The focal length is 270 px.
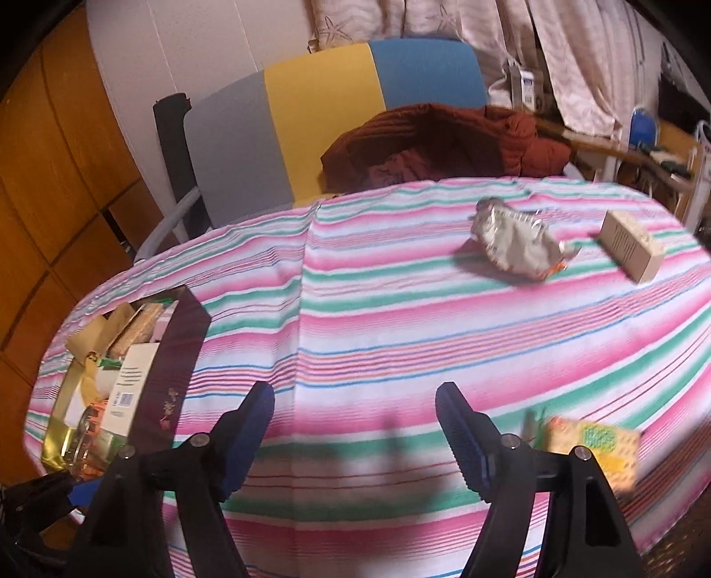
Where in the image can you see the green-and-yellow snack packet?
[613,448]

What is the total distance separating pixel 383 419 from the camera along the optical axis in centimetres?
18.2

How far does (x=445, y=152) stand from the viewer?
1.795 ft

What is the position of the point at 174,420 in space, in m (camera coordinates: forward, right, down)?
(0.204, -0.170, 0.103)

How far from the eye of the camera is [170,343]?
22.4 cm

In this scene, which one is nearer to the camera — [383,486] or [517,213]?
[383,486]

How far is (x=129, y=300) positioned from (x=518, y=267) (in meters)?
0.630

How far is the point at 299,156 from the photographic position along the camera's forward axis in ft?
2.675

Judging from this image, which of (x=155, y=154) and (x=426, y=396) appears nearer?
(x=426, y=396)

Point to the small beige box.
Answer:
[631,249]

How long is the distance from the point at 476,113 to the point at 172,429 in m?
0.892

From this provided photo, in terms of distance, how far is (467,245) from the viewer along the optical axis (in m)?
0.298

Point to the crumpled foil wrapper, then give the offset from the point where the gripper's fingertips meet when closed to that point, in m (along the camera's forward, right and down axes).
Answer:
(516, 245), offset (0.087, 0.149, -0.098)

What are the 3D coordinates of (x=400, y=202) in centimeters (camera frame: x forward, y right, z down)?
(38.3, 6.9, -16.4)

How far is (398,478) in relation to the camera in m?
0.152

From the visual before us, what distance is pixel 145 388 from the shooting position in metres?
0.178

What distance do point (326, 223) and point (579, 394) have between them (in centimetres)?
36.4

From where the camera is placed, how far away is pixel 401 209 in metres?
0.371

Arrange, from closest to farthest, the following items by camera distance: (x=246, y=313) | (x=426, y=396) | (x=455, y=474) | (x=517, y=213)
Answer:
1. (x=455, y=474)
2. (x=426, y=396)
3. (x=517, y=213)
4. (x=246, y=313)

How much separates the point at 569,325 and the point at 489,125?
41.8cm
